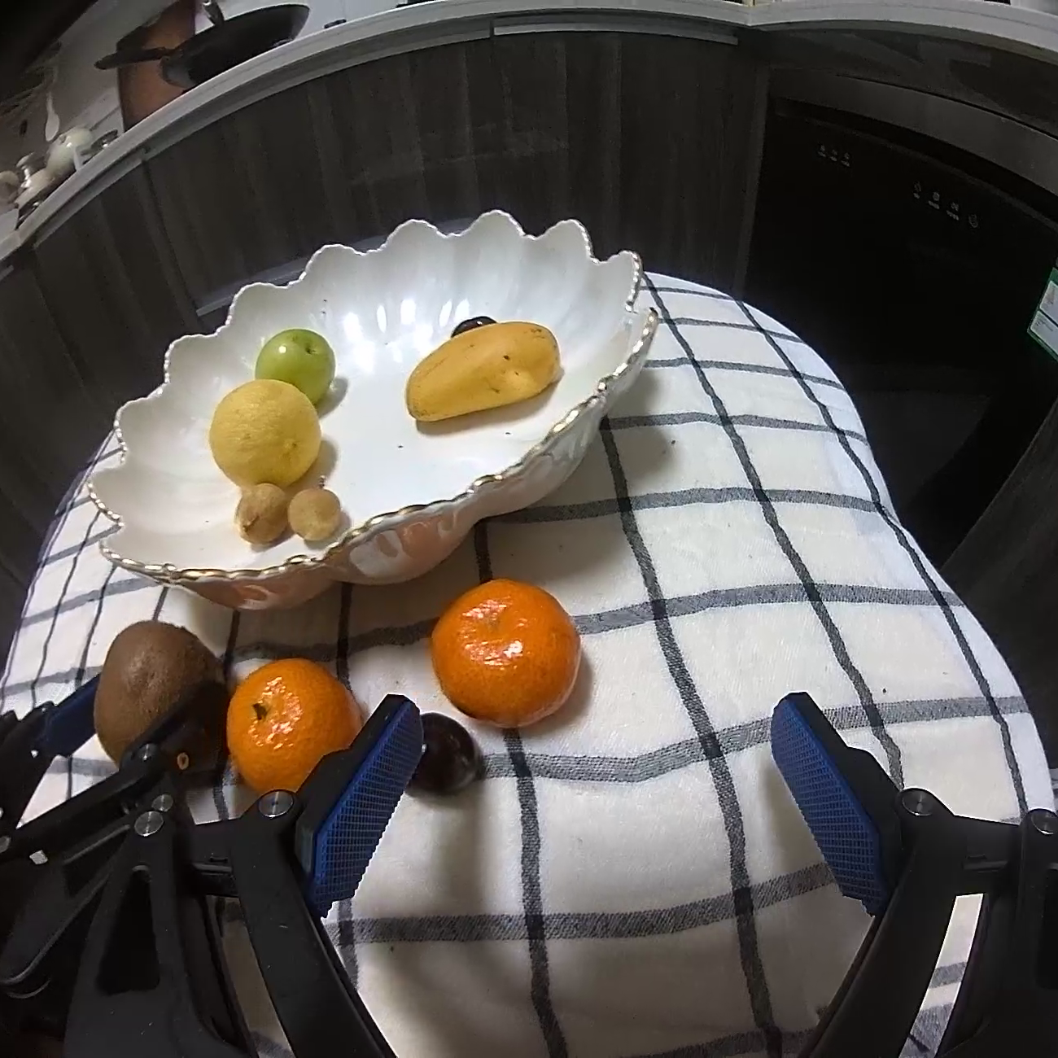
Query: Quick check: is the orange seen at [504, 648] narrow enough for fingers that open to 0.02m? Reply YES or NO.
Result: NO
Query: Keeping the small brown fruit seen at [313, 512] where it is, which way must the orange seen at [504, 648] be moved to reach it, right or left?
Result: left
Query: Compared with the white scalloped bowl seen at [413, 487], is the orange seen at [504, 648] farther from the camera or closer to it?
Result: closer
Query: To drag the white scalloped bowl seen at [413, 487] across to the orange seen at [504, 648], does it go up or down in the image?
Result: down
